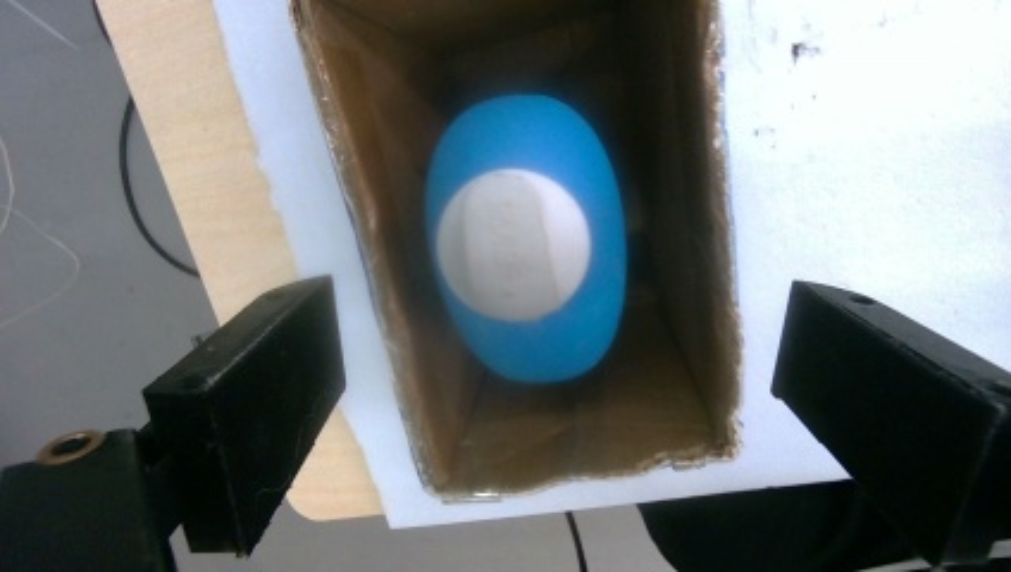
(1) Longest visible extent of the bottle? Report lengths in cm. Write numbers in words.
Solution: eight centimetres
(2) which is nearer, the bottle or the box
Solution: the bottle
